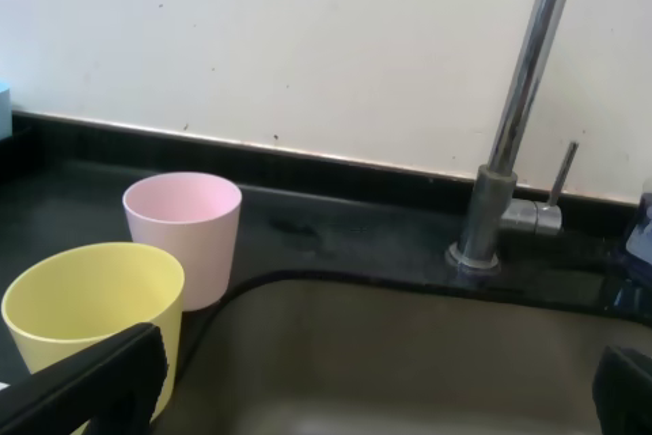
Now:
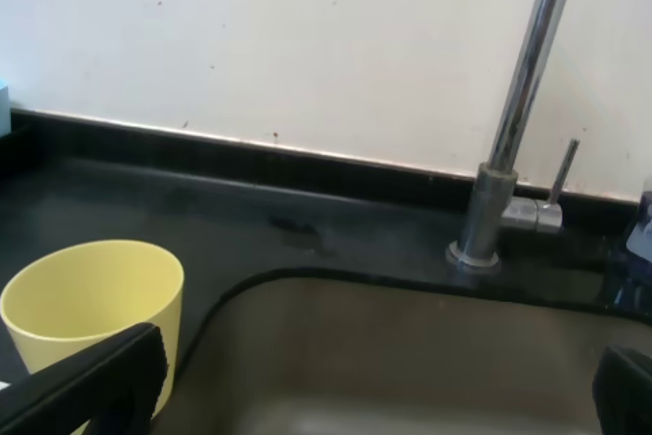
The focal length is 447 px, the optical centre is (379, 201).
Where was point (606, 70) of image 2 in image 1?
[605, 72]
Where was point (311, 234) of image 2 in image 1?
[311, 236]
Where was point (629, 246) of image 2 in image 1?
[628, 248]
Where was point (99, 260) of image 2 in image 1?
[101, 262]
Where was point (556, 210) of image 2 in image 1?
[555, 211]
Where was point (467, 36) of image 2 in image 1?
[467, 38]
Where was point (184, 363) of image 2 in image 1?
[184, 365]
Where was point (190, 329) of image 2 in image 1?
[191, 331]
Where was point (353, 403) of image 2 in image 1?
[354, 404]
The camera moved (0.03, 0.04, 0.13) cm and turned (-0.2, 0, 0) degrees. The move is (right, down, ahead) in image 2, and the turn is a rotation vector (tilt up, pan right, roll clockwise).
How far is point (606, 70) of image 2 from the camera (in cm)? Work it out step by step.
Same point in image 1: (605, 72)
Lens distortion: small
Corrected for the turn = (605, 72) rotated by (0.2, 0, 0) degrees = (605, 70)
Parallax in x = 605 - 606 = -1 px, too small to triangulate
Depth by eye ~ 45.6 cm
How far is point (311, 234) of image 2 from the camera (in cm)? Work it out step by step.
Same point in image 1: (311, 236)
Lens distortion: small
Corrected for the turn = (311, 236) rotated by (0.2, 0, 0) degrees = (311, 234)
Parallax in x = 311 - 311 = 0 px, too small to triangulate
Depth by eye ~ 42.5 cm
